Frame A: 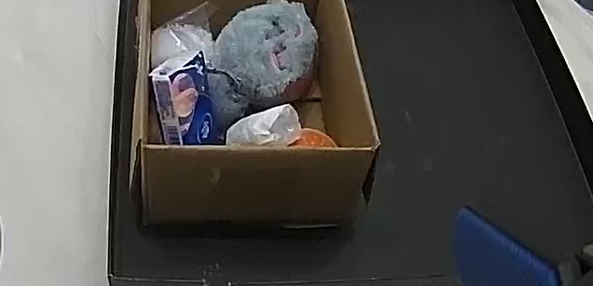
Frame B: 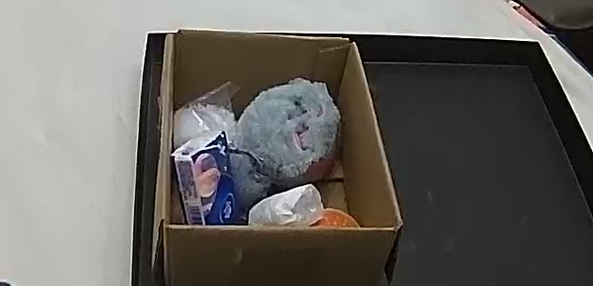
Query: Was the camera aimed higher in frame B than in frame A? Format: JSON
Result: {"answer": "yes"}
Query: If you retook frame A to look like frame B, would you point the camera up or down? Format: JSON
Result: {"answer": "up"}
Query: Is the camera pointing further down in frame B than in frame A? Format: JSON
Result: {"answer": "no"}
